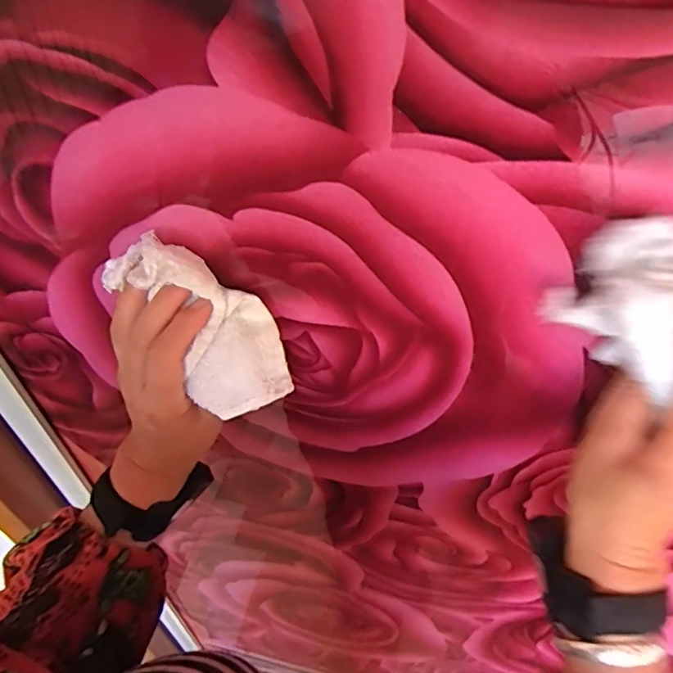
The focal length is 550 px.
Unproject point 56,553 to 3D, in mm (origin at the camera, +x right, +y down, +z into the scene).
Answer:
(-201, 156, 396)

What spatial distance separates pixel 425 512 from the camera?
21.23 inches

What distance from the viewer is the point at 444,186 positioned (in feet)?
0.932

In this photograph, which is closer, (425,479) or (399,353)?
(399,353)

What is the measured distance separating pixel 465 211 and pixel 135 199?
21.3 cm

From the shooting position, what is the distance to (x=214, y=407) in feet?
1.186

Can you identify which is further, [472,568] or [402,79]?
[472,568]

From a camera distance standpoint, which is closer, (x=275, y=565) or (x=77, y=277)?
(x=77, y=277)

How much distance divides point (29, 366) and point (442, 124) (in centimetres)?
43.2

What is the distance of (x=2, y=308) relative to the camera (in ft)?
1.482

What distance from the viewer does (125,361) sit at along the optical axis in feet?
1.181

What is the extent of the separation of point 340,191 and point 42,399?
42.4 centimetres

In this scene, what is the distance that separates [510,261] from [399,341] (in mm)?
98

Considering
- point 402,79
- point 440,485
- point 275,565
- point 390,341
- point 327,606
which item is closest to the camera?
point 402,79

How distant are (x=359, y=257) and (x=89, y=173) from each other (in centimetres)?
17.1

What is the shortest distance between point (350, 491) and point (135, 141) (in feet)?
1.227

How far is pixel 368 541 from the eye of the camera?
0.610 meters

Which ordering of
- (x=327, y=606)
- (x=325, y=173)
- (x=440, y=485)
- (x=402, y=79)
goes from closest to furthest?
(x=402, y=79), (x=325, y=173), (x=440, y=485), (x=327, y=606)

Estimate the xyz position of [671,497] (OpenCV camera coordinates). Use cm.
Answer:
(17.1, 8.2, 28.2)

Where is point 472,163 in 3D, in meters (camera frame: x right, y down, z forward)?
(0.067, -0.085, 0.272)

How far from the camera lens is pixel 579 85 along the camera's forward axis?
234mm

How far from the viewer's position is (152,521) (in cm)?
41.9

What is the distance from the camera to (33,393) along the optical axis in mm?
543
